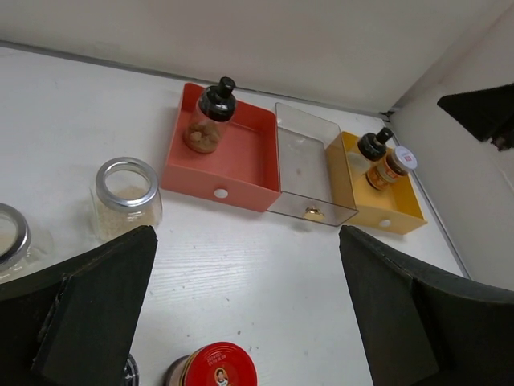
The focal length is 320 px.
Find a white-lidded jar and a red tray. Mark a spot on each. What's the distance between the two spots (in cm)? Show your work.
White-lidded jar: at (125, 195), depth ≈ 35.5 cm
Red tray: at (242, 168), depth ≈ 57.8 cm
Difference across the image ≈ 13.0 cm
Depth difference = 57.8 − 35.5 = 22.3 cm
Distance = √(difference across the image² + depth difference²) = √(13.0² + 22.3²) = 25.8 cm
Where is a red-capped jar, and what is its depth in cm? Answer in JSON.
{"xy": [220, 363], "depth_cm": 27.4}
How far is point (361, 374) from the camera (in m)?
0.471
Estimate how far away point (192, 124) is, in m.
0.523
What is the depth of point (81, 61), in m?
0.549
